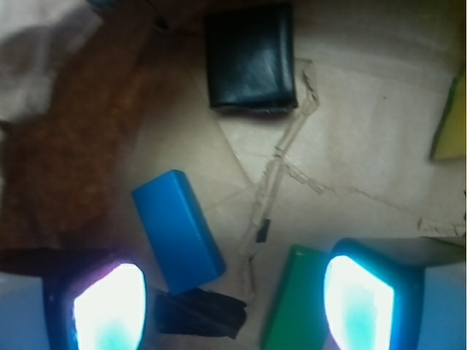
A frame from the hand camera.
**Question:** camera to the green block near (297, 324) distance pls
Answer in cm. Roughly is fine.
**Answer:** 12 cm

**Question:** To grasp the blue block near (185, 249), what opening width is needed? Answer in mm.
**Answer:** 32 mm

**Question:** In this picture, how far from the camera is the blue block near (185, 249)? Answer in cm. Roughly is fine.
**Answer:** 13 cm

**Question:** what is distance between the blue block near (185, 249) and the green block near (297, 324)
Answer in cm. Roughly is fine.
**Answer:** 7 cm

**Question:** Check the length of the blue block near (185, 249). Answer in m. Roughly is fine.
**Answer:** 0.06 m

